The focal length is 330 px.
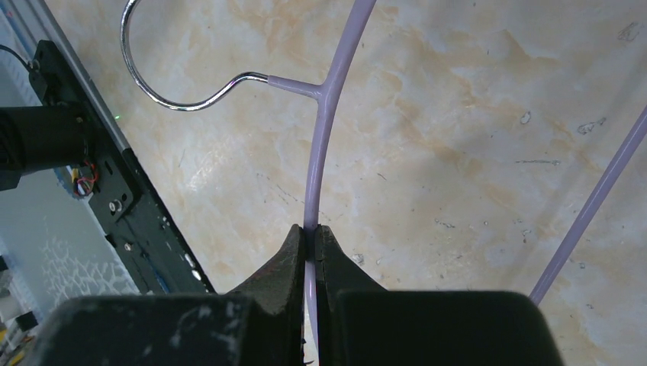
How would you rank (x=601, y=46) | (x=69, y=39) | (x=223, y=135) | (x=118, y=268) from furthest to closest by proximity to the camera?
1. (x=118, y=268)
2. (x=69, y=39)
3. (x=223, y=135)
4. (x=601, y=46)

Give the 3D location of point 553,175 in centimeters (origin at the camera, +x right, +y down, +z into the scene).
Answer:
(11.0, -0.5, 15.6)

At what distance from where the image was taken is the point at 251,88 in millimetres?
234

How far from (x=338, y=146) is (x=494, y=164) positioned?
90 mm

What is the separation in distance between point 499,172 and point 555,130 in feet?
0.100

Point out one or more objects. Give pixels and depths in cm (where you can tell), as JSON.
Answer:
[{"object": "black rail", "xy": [114, 206], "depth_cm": 34.1}, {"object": "purple hanger", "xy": [324, 130]}, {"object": "hook", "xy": [143, 85], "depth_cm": 29.1}]

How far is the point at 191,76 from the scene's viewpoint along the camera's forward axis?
26.1 centimetres

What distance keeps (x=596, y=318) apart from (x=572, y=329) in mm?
13

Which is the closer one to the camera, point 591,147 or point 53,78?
point 591,147

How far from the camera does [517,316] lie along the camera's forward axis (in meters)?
0.033

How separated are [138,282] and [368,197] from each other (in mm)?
310

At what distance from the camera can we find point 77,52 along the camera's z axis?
0.335 metres

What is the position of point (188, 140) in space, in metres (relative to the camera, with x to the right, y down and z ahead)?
(-0.117, -0.038, 0.283)

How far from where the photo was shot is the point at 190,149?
0.284 m

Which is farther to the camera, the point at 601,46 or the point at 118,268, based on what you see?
the point at 118,268

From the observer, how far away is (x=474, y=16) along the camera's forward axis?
6.15 inches

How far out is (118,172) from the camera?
1.088 feet

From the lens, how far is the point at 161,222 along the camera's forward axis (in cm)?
33.3
